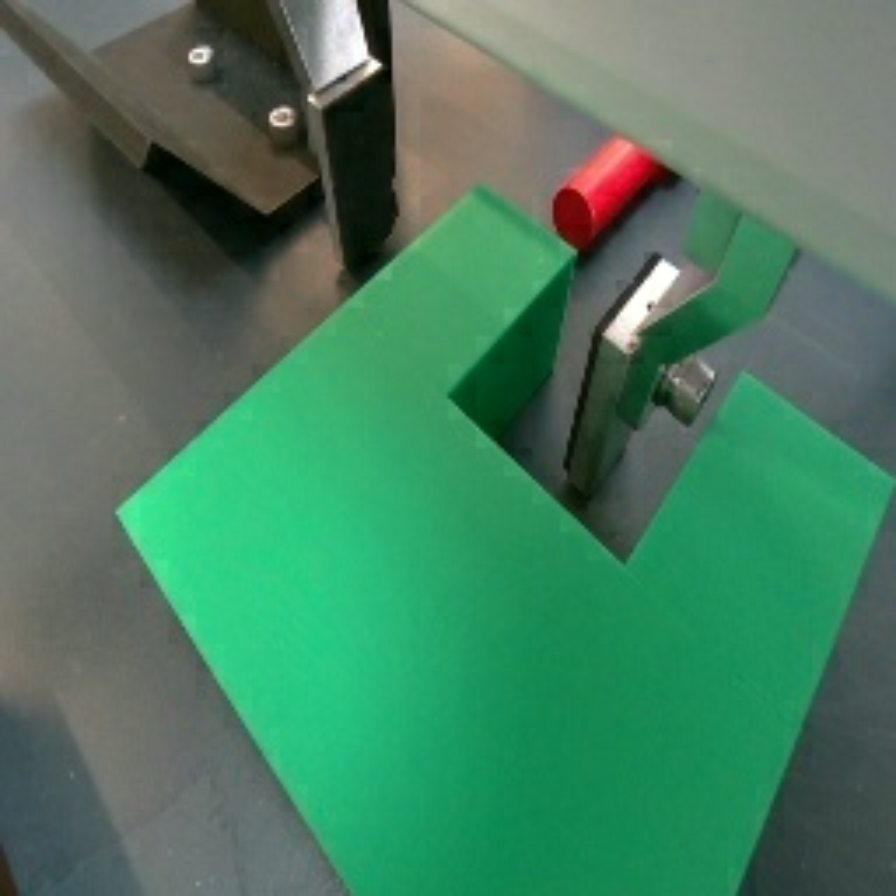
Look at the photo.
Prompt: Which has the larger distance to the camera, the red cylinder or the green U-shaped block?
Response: The red cylinder.

